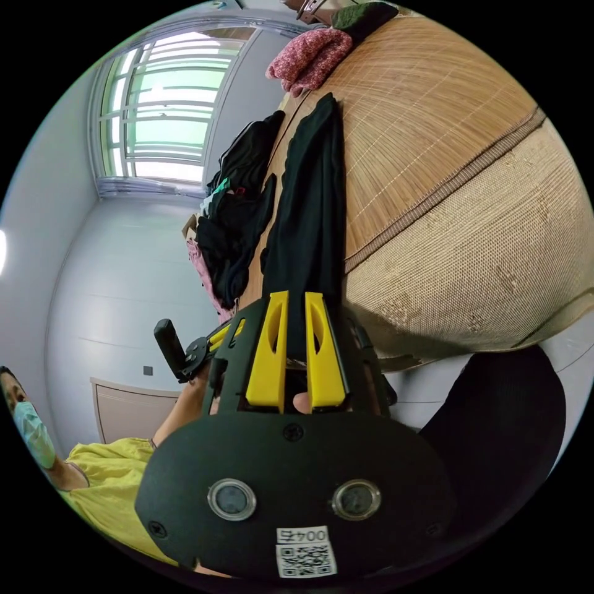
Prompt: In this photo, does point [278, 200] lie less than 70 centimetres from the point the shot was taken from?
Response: Yes

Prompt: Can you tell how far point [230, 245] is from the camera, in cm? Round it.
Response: 72 centimetres

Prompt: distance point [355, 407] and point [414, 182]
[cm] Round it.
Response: 16 centimetres

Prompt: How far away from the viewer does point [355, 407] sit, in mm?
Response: 56 millimetres

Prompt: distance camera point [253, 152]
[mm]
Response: 694 millimetres

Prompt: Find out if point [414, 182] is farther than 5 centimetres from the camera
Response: Yes

